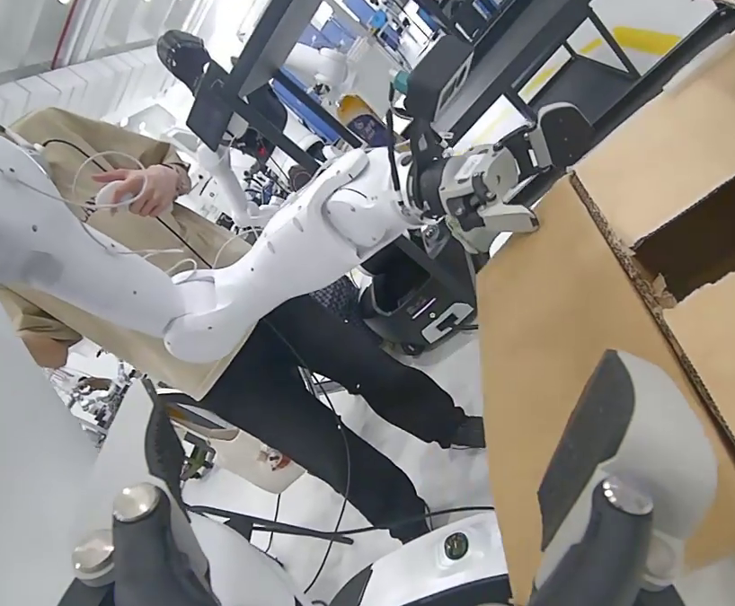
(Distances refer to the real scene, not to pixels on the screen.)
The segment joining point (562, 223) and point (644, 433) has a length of 0.264 m.
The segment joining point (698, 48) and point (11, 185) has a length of 1.253 m.
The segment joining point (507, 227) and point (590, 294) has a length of 0.129 m.
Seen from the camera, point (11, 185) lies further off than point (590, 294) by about 0.170 m.
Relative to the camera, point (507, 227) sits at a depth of 0.362 m.
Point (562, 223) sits 0.309 m from the camera.
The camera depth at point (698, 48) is 0.909 m.
